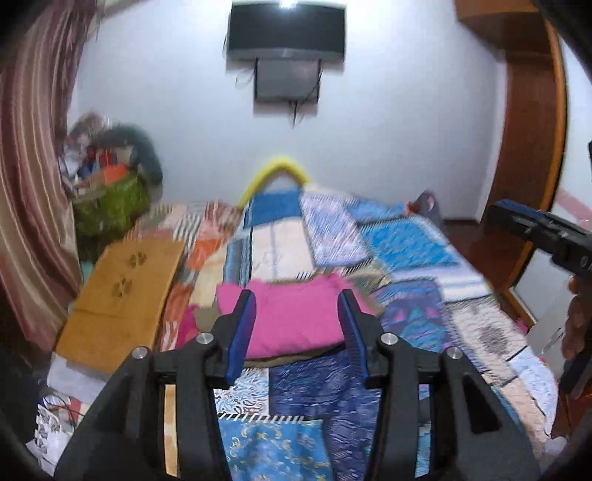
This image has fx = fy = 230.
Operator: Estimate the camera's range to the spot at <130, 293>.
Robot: 49.9 cm from the camera.
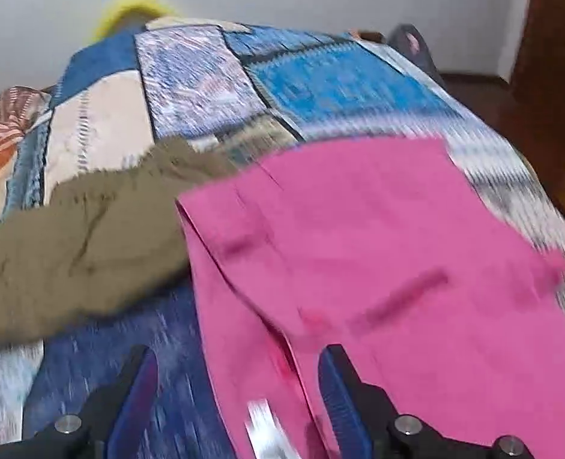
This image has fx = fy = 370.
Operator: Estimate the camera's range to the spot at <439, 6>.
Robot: 154.3 cm from the camera.
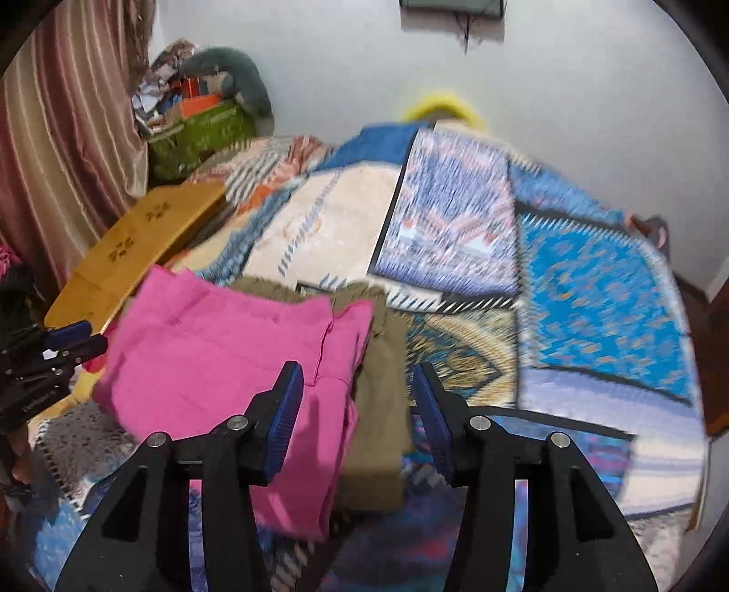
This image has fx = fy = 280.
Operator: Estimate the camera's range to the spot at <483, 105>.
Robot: 87.8 cm from the camera.
